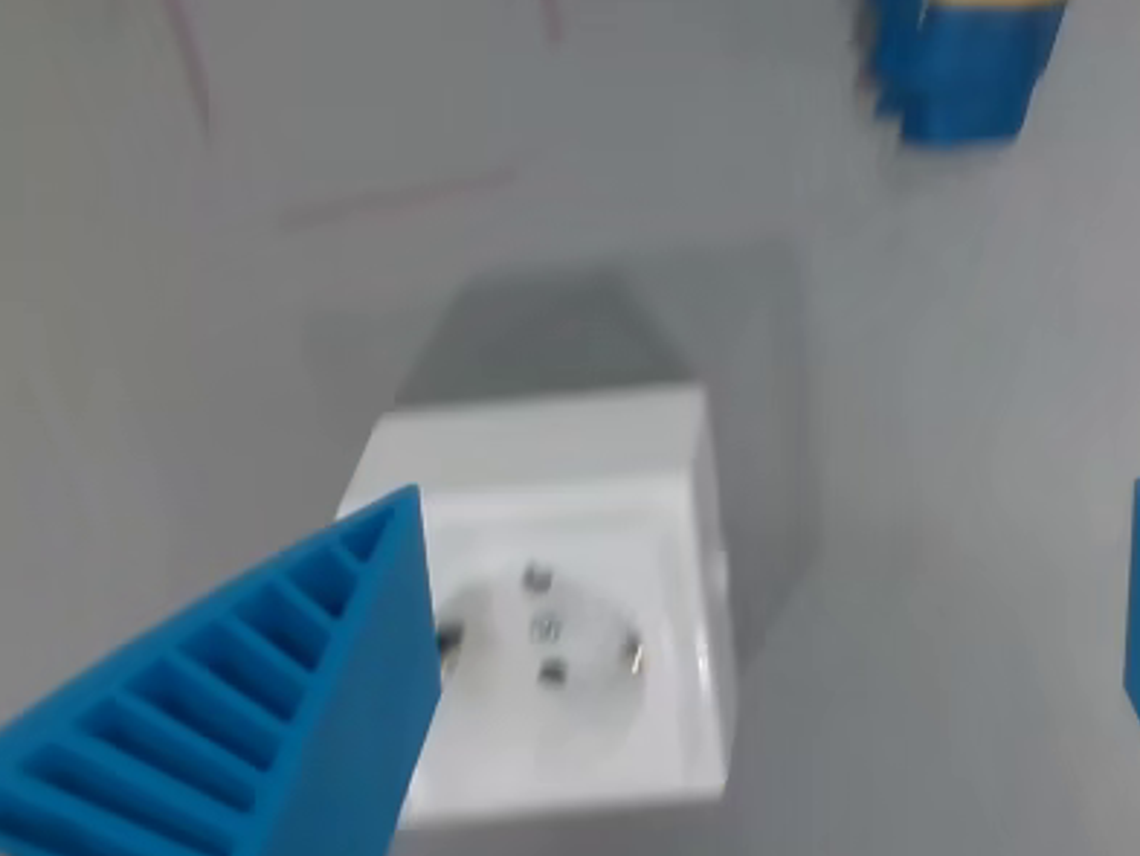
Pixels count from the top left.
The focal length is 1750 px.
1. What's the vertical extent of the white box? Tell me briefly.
The white box stands 5.0 cm high.
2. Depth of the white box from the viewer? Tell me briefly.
From where the picture was taken, the white box is about 31.0 cm away.
